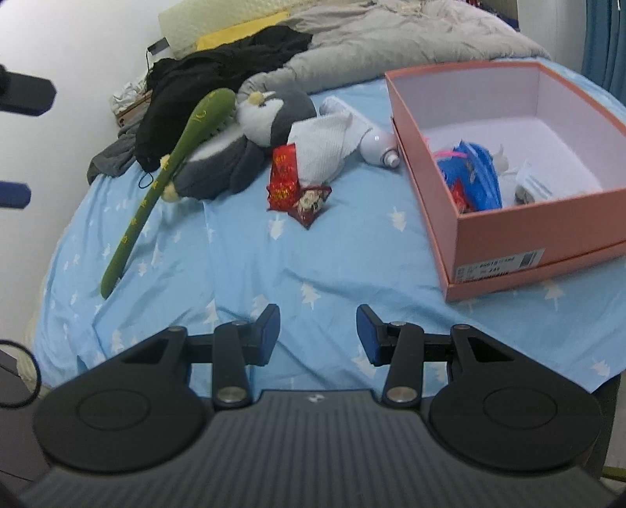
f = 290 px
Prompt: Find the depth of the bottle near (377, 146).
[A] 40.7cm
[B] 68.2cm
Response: A

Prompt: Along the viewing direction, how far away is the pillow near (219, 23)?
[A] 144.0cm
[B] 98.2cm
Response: A

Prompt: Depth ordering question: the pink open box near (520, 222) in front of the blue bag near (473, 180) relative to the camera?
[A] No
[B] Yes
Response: B

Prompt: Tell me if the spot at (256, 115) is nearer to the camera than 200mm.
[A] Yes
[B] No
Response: B

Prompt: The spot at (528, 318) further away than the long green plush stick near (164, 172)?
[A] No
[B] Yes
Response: A

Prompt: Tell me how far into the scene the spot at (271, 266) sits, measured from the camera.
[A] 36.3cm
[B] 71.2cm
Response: A

